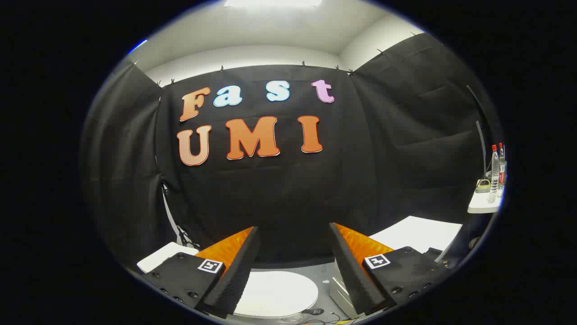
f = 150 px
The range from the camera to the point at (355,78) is 47.4 in.
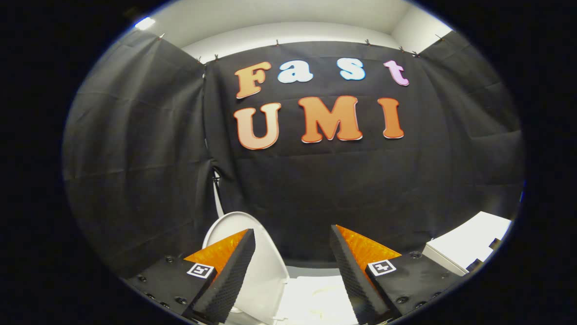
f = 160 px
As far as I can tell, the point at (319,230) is 43.0 in from the camera.
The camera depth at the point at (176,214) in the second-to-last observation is 42.1 in.
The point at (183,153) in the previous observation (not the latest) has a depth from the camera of 40.0 in.
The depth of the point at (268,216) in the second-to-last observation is 43.1 in.
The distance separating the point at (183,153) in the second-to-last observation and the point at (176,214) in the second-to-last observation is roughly 28.4 in.
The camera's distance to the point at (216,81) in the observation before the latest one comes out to 42.1 in.
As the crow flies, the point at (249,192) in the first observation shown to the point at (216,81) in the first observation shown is 50.0 in.
